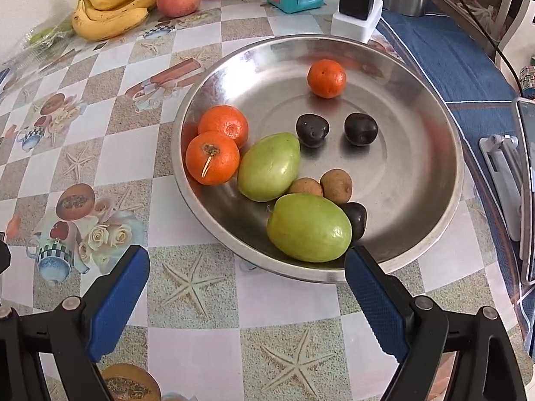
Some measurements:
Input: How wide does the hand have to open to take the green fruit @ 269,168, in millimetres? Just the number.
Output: 38
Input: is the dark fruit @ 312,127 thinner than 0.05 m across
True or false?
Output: true
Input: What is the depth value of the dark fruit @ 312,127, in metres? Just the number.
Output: 0.198
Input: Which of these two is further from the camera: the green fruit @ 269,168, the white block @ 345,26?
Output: white block
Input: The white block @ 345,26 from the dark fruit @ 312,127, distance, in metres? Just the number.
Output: 0.178
